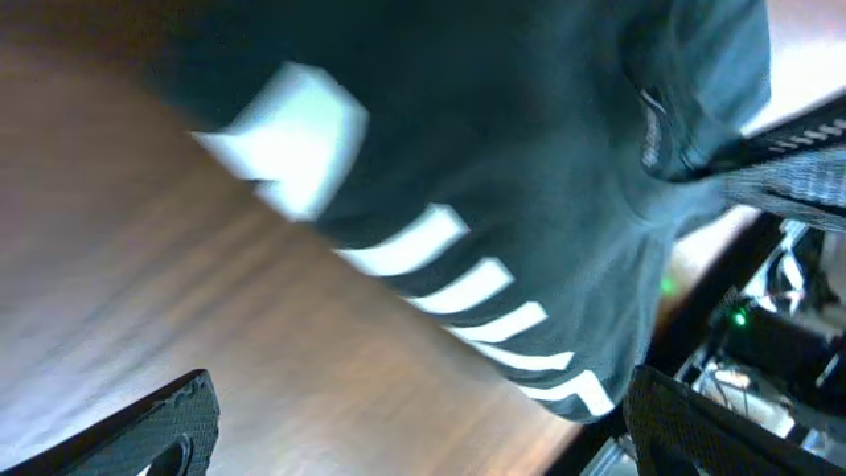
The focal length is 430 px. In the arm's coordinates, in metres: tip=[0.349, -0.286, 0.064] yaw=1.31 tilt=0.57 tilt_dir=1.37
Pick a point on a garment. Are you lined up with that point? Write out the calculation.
Garment: pixel (444, 212)
Where the gripper would land: (310, 261)
Offset right in the image ≈ 0.028 m
Offset up in the image ≈ 0.026 m
Image right, in the arm's axes = (cos(yaw), sin(yaw)) = (cos(1.31), sin(1.31)) = (0.258, 0.966)
Image up, in the arm's axes = (-sin(yaw), cos(yaw)) = (-0.966, 0.258)
Move = offset right × image right + offset up × image up = 0.028 × (0.258, 0.966) + 0.026 × (-0.966, 0.258) = (-0.018, 0.034) m
Target = tip + move = (0.349, -0.286) + (-0.018, 0.034) = (0.331, -0.252) m
Distance to move = √((-0.018)² + 0.034²) = 0.038 m
Lined up (within 0.02 m)? 0.038 ≥ 0.02, so no
